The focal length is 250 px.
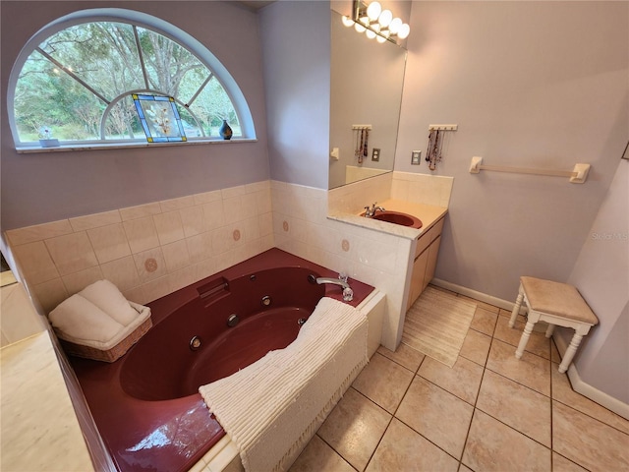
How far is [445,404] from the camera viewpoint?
148 cm

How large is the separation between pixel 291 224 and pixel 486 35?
6.20ft

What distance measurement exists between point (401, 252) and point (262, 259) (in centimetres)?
115

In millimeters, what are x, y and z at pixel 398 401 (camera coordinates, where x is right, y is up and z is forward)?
(497, -979, 1500)

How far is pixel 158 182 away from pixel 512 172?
240cm

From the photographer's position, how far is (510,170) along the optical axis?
1.83 metres

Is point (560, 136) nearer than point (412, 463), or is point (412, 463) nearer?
point (412, 463)

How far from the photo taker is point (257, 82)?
185 centimetres

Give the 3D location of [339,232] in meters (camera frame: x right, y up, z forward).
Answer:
(0.18, 0.02, 1.83)

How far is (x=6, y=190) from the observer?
1.08m

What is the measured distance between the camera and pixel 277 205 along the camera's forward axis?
2.17 metres

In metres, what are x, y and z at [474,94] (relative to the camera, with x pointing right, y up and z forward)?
(1.16, 1.03, 1.84)

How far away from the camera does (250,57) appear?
1763 millimetres

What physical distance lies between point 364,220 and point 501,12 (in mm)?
1590

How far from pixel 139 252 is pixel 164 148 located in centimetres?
63

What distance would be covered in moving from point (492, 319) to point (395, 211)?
47.1 inches

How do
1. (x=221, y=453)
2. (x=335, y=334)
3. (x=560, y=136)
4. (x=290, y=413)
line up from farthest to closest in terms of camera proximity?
(x=560, y=136) > (x=335, y=334) > (x=290, y=413) > (x=221, y=453)

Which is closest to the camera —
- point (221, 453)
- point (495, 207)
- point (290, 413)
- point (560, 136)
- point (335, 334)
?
point (221, 453)

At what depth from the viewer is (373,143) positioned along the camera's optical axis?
2.15m

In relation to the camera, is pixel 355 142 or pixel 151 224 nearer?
pixel 151 224

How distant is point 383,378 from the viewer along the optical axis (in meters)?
1.64

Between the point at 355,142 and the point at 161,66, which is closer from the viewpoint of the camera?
the point at 161,66

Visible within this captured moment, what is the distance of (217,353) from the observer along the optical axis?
5.77 feet
